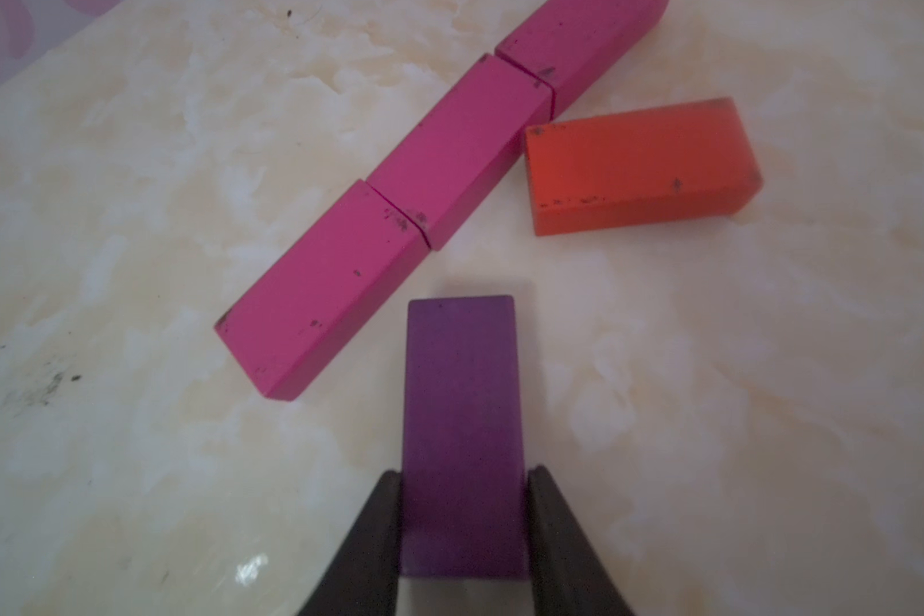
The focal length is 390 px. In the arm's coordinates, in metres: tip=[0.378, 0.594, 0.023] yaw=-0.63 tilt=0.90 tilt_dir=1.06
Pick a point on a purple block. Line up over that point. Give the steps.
Purple block: at (461, 381)
Spot straight below the gripper: (461, 492)
Offset right in the image ≈ 0.002 m
Offset up in the image ≈ 0.023 m
Image right, in the arm's axes = (cos(yaw), sin(yaw)) = (cos(-0.63), sin(-0.63)) = (0.808, -0.589)
Image up, in the arm's axes = (-sin(yaw), cos(yaw)) = (0.589, 0.808)
Move = offset right × image right + offset up × image up = 0.002 × (0.808, -0.589) + 0.023 × (0.589, 0.808) = (0.015, 0.017) m
Goal = tip + move = (0.378, 0.594) + (0.015, 0.017) = (0.393, 0.611) m
Length of the move = √(0.015² + 0.017²) = 0.023 m
Lined up already (within 0.02 m)? 0.023 ≥ 0.02, so no
